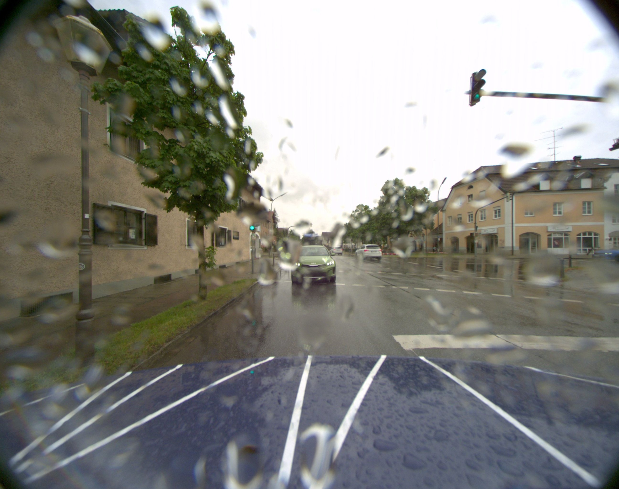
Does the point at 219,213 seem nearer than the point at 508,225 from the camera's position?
Yes

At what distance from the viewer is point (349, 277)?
10.8 meters

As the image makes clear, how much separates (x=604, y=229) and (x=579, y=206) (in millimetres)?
3750

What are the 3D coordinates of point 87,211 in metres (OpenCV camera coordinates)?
(-5.95, -0.94, 5.79)

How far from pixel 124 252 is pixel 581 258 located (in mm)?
38566

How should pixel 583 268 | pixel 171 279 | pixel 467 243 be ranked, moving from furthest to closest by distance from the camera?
pixel 467 243 > pixel 583 268 > pixel 171 279

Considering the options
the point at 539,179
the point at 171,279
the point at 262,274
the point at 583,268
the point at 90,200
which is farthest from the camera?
the point at 539,179

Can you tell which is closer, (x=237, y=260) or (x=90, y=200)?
(x=90, y=200)

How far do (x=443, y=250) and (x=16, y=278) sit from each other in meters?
46.8

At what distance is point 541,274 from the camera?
11.6m

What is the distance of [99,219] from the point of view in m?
6.05

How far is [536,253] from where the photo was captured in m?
27.8

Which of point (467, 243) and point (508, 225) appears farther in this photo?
point (467, 243)

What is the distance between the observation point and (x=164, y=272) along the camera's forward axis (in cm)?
871

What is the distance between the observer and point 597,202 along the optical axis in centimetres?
2612

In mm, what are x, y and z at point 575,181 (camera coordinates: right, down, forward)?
(32620, -8053, 26731)

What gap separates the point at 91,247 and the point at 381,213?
3779cm

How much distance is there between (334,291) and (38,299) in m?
7.47

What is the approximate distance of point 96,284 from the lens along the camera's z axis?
605 cm

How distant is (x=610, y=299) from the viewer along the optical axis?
6787 mm

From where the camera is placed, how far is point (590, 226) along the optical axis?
26209mm

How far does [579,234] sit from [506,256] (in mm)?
8104

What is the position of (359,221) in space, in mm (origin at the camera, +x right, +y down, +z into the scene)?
(13674, -7177, 60985)
